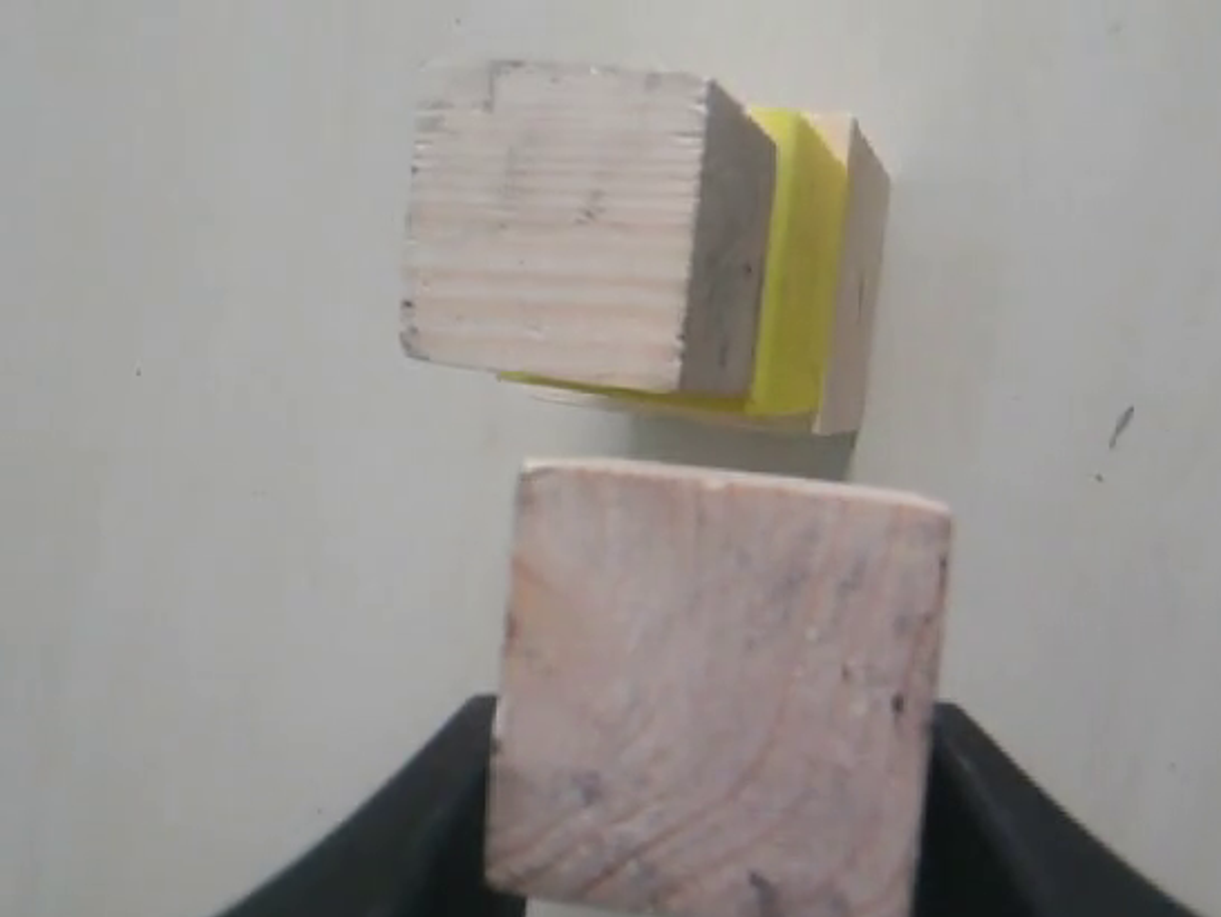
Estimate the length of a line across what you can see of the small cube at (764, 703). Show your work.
Actual span ≈ 3.8 cm
Opposite edges: (503, 675), (930, 721)
Apparent span = √((930 − 503)² + (721 − 675)²) = 429 px
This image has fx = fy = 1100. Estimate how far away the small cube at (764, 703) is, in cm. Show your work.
Distance = focal length × actual span / apparent span = 1100 × 3.8 / 429 = 9.7 cm
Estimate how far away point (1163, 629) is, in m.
0.33
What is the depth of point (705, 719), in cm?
9.7
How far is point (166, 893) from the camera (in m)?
0.44
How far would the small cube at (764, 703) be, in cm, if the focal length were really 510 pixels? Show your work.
Distance = focal length × actual span / apparent span = 510 × 3.8 / 429 = 4.5 cm
